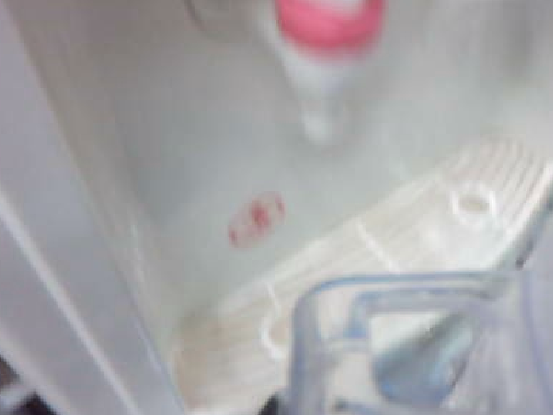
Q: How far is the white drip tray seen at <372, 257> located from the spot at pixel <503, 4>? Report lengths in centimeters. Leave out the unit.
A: 13.5
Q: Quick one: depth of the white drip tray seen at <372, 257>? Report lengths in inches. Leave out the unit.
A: 12.6
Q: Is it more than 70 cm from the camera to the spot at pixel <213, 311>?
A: No
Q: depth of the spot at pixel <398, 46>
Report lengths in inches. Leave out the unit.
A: 9.6
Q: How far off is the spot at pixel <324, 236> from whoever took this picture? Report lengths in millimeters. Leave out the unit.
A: 322
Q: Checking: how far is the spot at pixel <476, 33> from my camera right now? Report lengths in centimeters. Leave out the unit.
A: 26.9
